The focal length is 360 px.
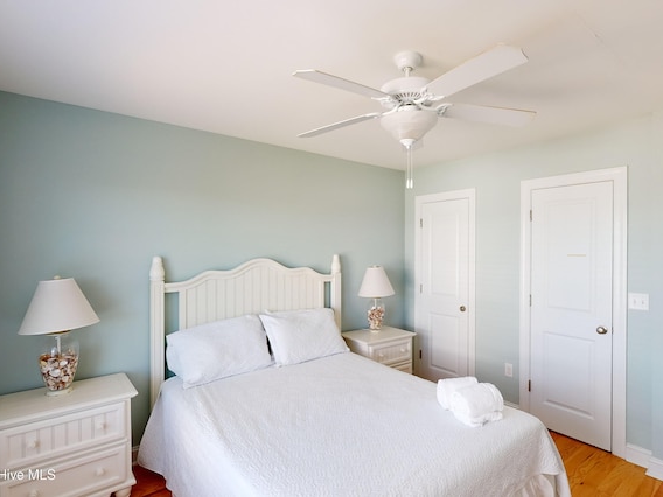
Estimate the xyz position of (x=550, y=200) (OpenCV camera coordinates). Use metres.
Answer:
(1.76, -0.39, 2.93)

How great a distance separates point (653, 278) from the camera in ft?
7.92

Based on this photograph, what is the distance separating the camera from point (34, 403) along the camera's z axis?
1894mm

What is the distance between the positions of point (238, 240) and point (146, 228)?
686 mm

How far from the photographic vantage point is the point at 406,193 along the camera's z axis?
4.11m

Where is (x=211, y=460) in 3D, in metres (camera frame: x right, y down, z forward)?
(-0.52, 0.93, 1.56)

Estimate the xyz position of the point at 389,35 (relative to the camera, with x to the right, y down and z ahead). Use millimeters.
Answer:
(235, -873, 1471)

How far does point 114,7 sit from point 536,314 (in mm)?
3364

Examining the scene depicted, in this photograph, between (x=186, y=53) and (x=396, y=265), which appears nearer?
(x=186, y=53)

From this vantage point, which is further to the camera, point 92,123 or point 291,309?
point 291,309

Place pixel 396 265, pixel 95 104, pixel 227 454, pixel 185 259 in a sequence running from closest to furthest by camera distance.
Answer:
pixel 227 454 → pixel 95 104 → pixel 185 259 → pixel 396 265

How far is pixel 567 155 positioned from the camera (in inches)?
111

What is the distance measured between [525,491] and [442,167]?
2.84 metres

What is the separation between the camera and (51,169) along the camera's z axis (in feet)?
7.07

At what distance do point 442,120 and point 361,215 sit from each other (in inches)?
56.0

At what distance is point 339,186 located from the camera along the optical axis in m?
3.55

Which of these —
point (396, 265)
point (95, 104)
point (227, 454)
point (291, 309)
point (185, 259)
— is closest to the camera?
point (227, 454)

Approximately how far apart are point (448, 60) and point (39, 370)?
9.28 ft

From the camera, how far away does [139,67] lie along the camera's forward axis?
5.71 ft

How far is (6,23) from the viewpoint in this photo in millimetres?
1391

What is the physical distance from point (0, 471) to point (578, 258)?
149 inches

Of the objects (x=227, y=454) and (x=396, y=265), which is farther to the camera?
(x=396, y=265)

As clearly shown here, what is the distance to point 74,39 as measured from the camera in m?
1.50
